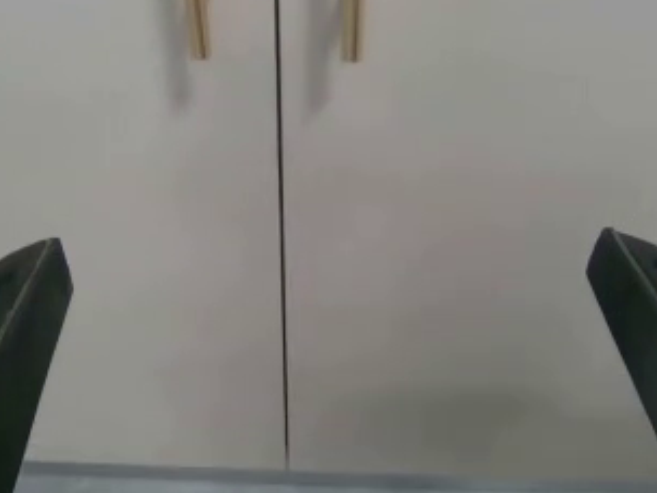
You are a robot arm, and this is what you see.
Prompt: So how far away from us is point (575, 396) in this picture, in centimetres?
Response: 61.0 cm.

Prompt: Tell me which of point (161, 113) and point (588, 396) is more distant from the lens.
Response: Point (588, 396).

Prompt: Camera-to-point (537, 200) range, in centimetres?
Response: 46.4 cm.

Prompt: depth of point (106, 318)
Give it in centimetres.
Response: 53.3 cm.

Prompt: Is point (199, 27) in excess of 20 cm from the lens? Answer yes or no.
Response: Yes.

Prompt: I want to know how far point (450, 360) is from point (161, 113). Give it in centimetres.
Response: 30.6 cm.

